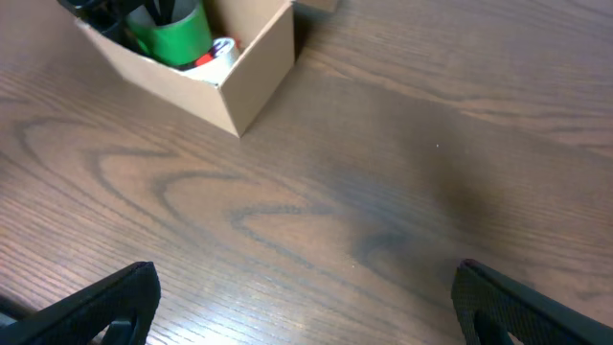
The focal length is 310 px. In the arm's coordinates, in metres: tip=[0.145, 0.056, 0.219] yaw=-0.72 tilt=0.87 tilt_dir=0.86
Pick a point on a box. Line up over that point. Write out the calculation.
Box: at (254, 20)
Going straight down, the gripper lands at: (306, 306)
Offset right in the image: about -0.069 m
Offset up in the image: about 0.332 m
Image right, in the arm's axes = (cos(yaw), sin(yaw)) = (cos(-0.72), sin(-0.72)) = (0.752, -0.659)
Image up, in the arm's axes = (-sin(yaw), cos(yaw)) = (0.659, 0.752)
Move = offset right * image right + offset up * image up = -0.069 * (0.752, -0.659) + 0.332 * (0.659, 0.752) = (0.167, 0.295) m
Target = tip + move = (0.145, 0.056) + (0.167, 0.295) = (0.312, 0.351) m
Length of the move = sqrt(0.167^2 + 0.295^2) = 0.339 m
Lined up before moving (within 0.02 m)? 0.339 >= 0.02, so no
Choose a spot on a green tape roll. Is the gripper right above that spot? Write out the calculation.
Green tape roll: at (177, 42)
Going straight down, the gripper lands at: (306, 306)
Offset right in the image: about -0.142 m
Offset up in the image: about 0.261 m
Image right, in the arm's axes = (cos(yaw), sin(yaw)) = (cos(-0.72), sin(-0.72)) = (0.752, -0.659)
Image up, in the arm's axes = (-sin(yaw), cos(yaw)) = (0.659, 0.752)
Move = offset right * image right + offset up * image up = -0.142 * (0.752, -0.659) + 0.261 * (0.659, 0.752) = (0.065, 0.290) m
Target = tip + move = (0.145, 0.056) + (0.065, 0.290) = (0.210, 0.346) m
Length of the move = sqrt(0.065^2 + 0.290^2) = 0.297 m
Lined up (within 0.02 m)? 0.297 >= 0.02, so no
